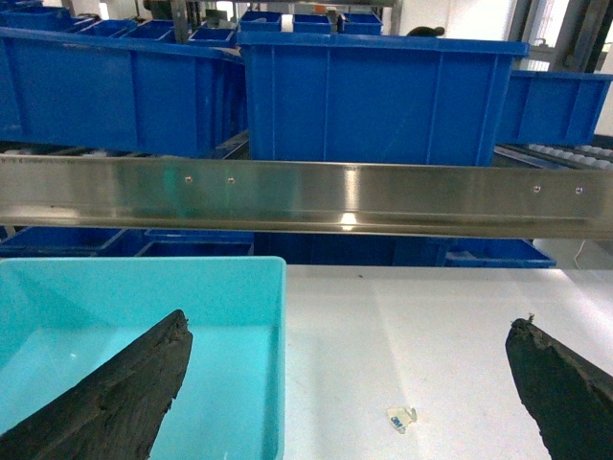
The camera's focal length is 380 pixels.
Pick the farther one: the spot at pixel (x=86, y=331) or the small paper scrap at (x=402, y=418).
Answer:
spot at pixel (x=86, y=331)
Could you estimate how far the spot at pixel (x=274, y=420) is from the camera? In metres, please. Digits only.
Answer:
0.367
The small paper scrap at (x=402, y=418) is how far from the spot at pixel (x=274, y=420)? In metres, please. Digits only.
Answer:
0.126
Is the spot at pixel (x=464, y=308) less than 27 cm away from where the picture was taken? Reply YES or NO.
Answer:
NO.
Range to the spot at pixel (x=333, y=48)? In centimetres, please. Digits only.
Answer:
44.9
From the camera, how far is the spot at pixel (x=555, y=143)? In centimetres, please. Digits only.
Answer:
90.3
